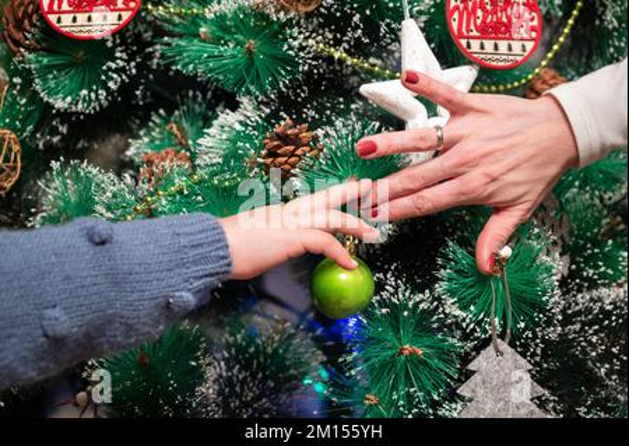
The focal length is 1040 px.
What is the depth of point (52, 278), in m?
0.78
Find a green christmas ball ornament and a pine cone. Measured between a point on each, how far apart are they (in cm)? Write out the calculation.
Green christmas ball ornament: at (341, 288), depth ≈ 84.9 cm
Pine cone: at (290, 147), depth ≈ 89.0 cm
Offset in the image plane ≈ 12.6 cm
Depth offset = 89.0 - 84.9 = 4.1 cm
Total distance = √(offset in the image plane² + depth offset²) = √(12.6² + 4.1²) = 13.3 cm
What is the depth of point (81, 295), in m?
0.78
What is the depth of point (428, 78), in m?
0.85
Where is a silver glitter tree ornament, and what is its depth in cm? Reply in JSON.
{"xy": [501, 386], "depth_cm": 90.3}
